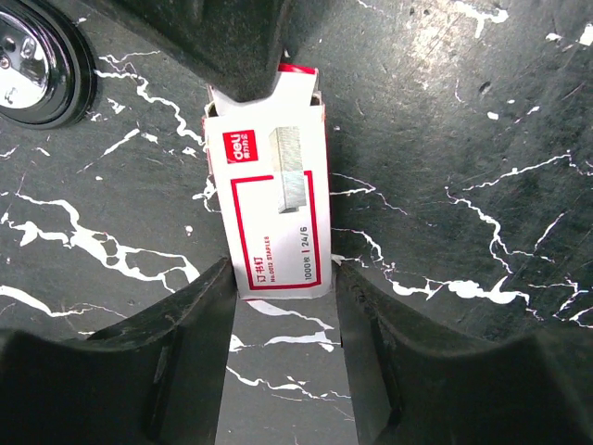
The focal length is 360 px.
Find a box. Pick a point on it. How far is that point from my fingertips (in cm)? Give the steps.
Where the fingertips would meet: pixel (285, 271), depth ≈ 14.9 cm
Box: pixel (266, 148), depth ≈ 11.3 cm
Forward = object depth - fingertip depth = 11.3 - 14.9 = -3.6 cm
Right of the fingertips ≈ -0.5 cm
Down from the fingertips ≈ -4.2 cm
Distance = √(forward² + right² + down²) = √((-3.6)² + (-0.5)² + (-4.2)²) = 5.6 cm
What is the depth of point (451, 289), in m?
0.153
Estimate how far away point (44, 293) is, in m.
0.166
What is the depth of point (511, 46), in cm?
11.4
